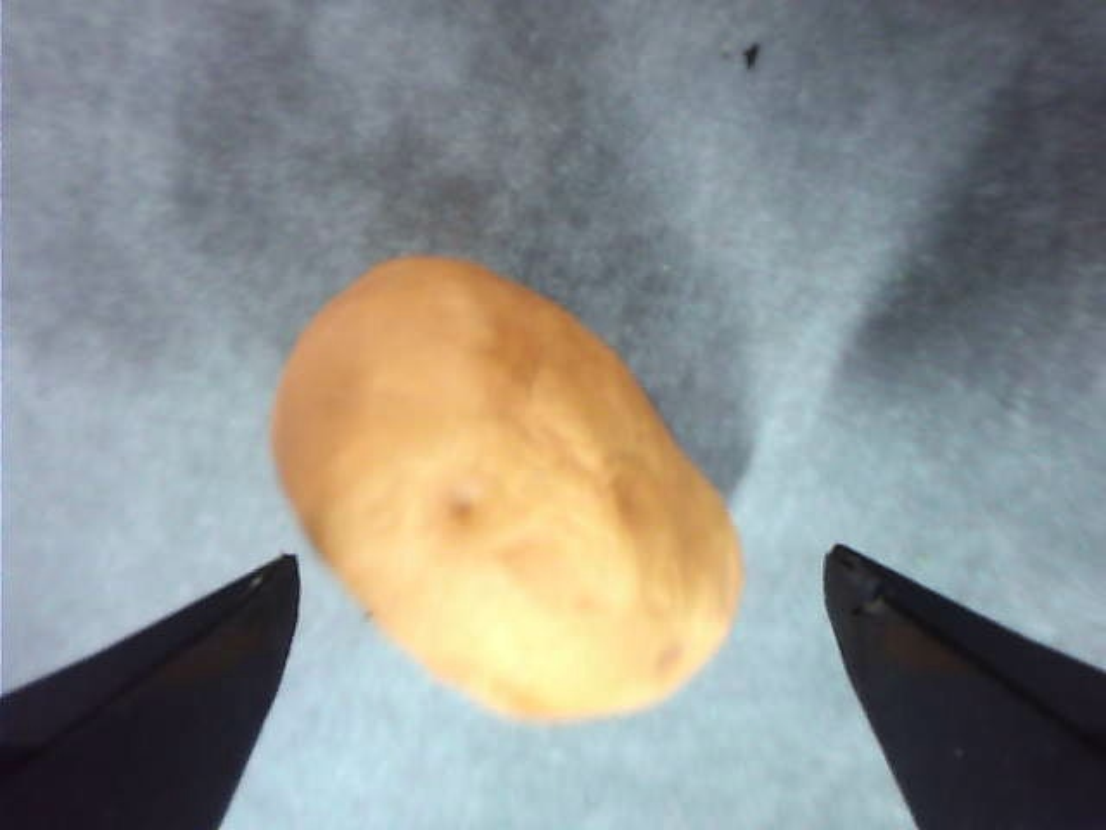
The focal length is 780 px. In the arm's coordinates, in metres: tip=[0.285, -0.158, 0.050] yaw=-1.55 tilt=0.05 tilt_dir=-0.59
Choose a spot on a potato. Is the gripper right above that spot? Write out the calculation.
Potato: at (502, 491)
Where the gripper would land: (565, 575)
Offset right in the picture ≈ -0.009 m
Offset up in the picture ≈ 0.021 m
Picture right, in the arm's axes = (cos(yaw), sin(yaw)) = (cos(-1.55), sin(-1.55)) = (0.021, -1.000)
Picture up, in the arm's axes = (-sin(yaw), cos(yaw)) = (1.000, 0.021)
Move = offset right · picture right + offset up · picture up = -0.009 · (0.021, -1.000) + 0.021 · (1.000, 0.021) = (0.021, 0.009) m
New position = tip + move = (0.285, -0.158) + (0.021, 0.009) = (0.306, -0.149) m
Length of the move = √(0.021² + 0.009²) = 0.023 m
Lined up (within 0.02 m)? 0.023 ≥ 0.02, so no
